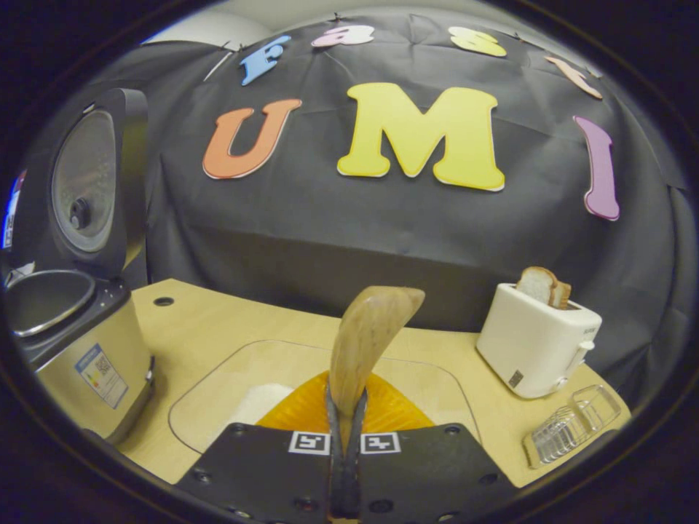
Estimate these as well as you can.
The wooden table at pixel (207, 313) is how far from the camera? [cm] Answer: It's about 46.1 cm away.
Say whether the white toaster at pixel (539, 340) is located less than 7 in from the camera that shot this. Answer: nope
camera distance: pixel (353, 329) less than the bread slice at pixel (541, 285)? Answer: yep
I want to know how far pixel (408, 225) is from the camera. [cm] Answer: Its depth is about 50.9 cm.
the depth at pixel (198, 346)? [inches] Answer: It's 12.6 in away.
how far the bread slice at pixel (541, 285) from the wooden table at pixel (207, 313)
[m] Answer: Around 0.676 m, point to point.
